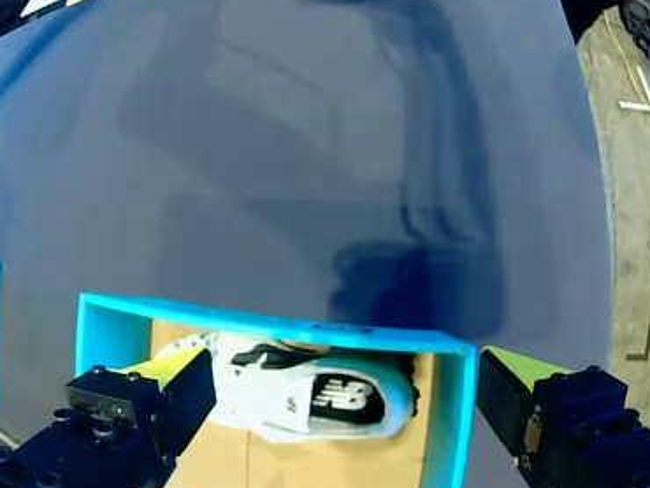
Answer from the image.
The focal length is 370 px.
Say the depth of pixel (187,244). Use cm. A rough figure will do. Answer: 46 cm or so.
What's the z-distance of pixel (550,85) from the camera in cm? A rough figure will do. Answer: Looks like 43 cm.
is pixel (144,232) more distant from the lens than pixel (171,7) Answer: no
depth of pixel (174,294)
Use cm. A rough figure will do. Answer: Looks like 45 cm.
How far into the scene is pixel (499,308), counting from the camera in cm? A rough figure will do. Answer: Maybe 40 cm.
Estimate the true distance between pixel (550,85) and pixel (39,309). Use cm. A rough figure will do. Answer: About 89 cm, straight-line.
